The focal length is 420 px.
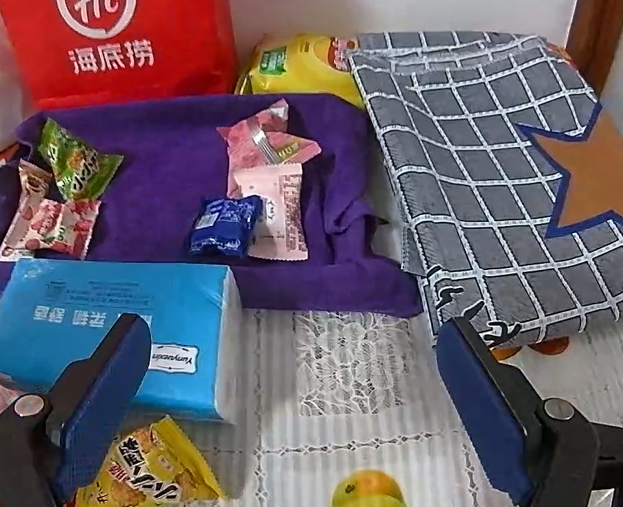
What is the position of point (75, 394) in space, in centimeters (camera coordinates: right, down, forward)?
(-4.8, 3.1, 7.5)

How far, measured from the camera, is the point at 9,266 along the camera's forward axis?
0.263 m

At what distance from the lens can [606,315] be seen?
0.257 m

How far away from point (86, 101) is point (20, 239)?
0.177m

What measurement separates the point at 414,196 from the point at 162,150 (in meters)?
0.244

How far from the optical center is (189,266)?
23.9cm

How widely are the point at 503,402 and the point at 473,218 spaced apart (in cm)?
23.8

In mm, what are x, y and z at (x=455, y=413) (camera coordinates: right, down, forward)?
(90, 102, 242)

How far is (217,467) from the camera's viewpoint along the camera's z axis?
222 millimetres

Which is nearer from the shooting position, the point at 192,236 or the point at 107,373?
the point at 107,373

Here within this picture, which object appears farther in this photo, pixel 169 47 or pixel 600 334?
pixel 169 47

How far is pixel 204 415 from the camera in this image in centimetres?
20.9

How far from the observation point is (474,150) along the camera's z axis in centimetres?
34.7

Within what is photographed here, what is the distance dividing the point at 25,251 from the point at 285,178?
0.224m

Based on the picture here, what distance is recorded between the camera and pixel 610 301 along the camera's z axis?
0.262 m

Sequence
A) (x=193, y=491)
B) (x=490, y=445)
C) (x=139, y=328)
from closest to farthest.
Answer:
(x=490, y=445), (x=139, y=328), (x=193, y=491)

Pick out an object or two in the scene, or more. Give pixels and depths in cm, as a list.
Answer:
- purple towel (175, 146): 38.5 cm
- folded checked cloth (512, 181): 33.1 cm
- blue tissue pack (51, 313): 21.3 cm
- yellow chip bag (299, 67): 40.1 cm
- yellow packet (140, 472): 17.5 cm

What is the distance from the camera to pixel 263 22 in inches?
17.42
